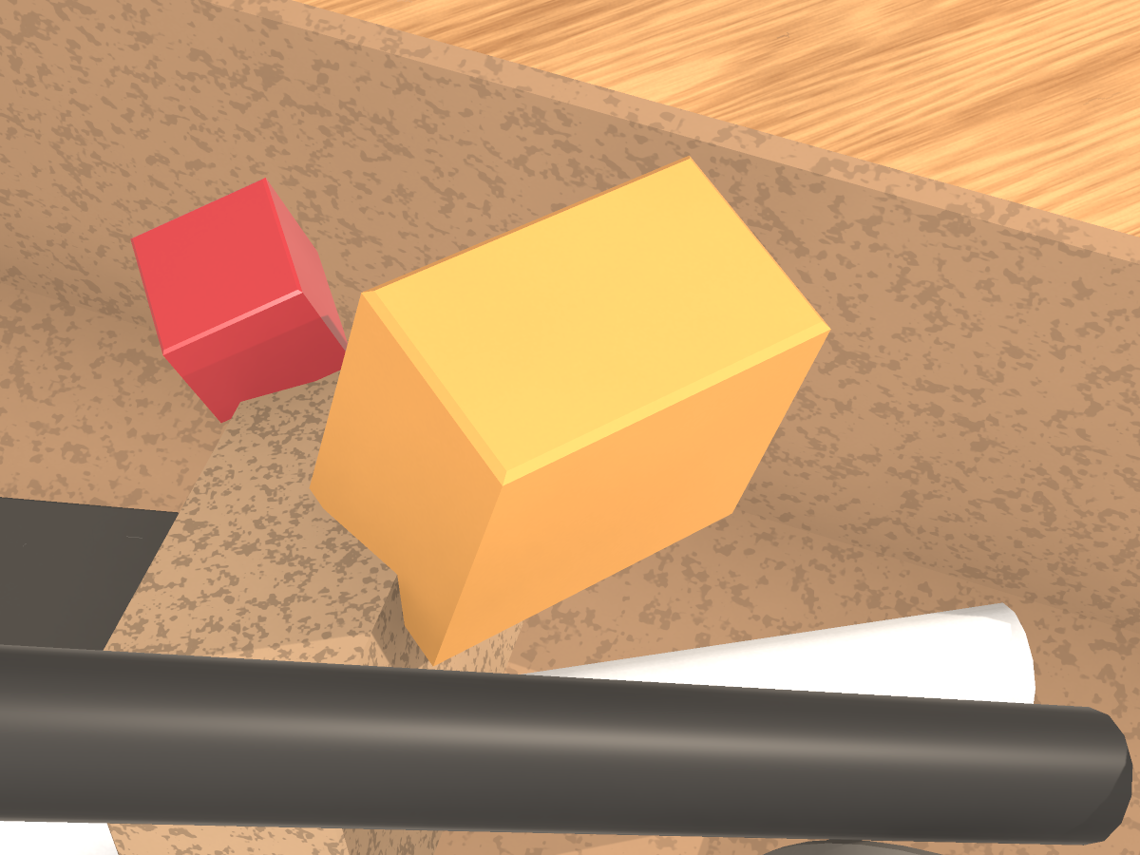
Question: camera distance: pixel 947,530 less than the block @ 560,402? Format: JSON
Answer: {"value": false}

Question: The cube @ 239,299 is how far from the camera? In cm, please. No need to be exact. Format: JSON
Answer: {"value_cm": 44}

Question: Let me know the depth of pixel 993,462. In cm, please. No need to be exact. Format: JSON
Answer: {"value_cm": 50}

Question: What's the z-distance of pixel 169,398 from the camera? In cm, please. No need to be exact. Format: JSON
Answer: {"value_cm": 56}

